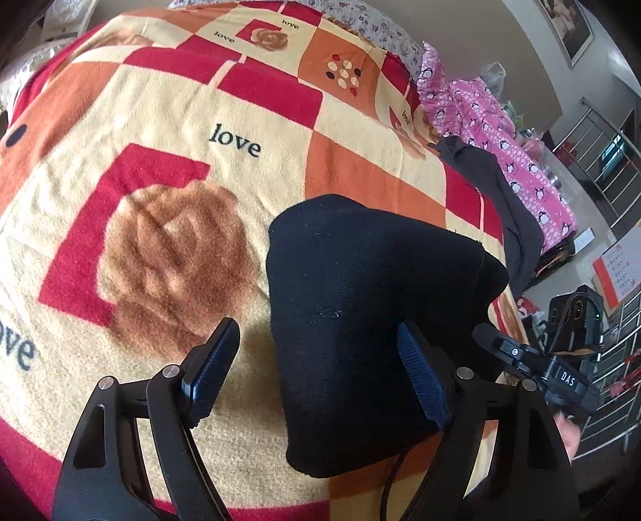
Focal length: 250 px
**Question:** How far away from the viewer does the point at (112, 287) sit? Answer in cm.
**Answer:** roughly 9.9 cm

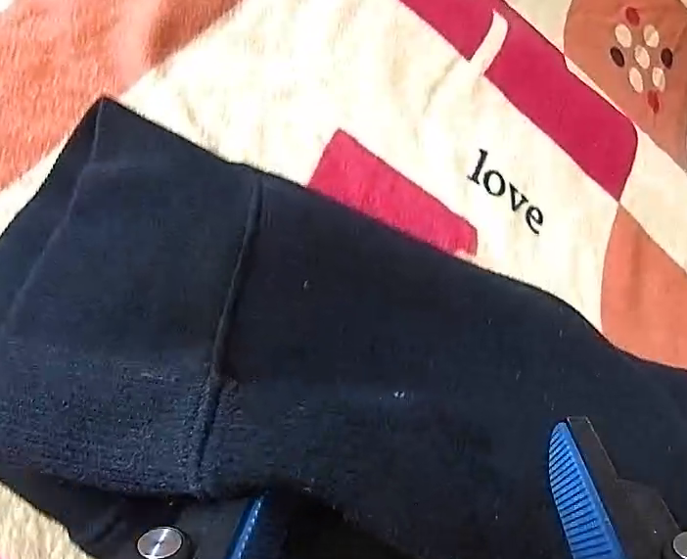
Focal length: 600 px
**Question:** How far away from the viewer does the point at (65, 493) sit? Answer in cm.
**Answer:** roughly 11.4 cm

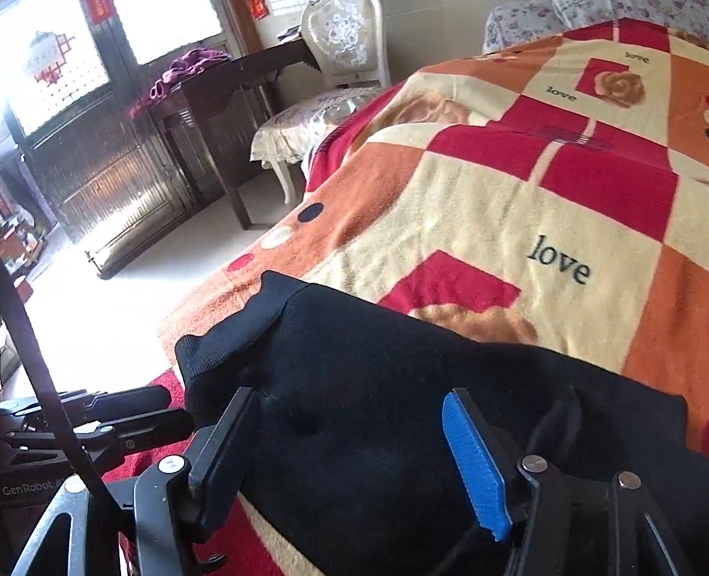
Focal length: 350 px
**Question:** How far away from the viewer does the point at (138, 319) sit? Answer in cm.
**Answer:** roughly 141.3 cm

